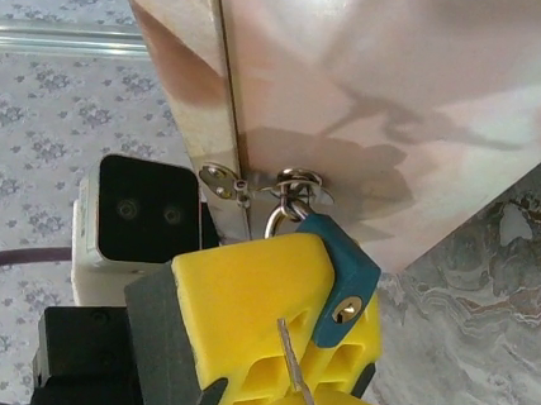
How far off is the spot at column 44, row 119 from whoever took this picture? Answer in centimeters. Roughly 79 centimeters from the viewpoint.
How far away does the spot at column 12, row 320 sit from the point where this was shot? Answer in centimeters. I'd estimate 71 centimeters.
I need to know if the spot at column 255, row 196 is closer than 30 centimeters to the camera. Yes
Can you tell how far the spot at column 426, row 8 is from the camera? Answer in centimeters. I'd say 7 centimeters.
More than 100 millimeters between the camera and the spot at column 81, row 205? Yes
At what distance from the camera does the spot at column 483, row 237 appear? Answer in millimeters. It's 225 millimeters away.
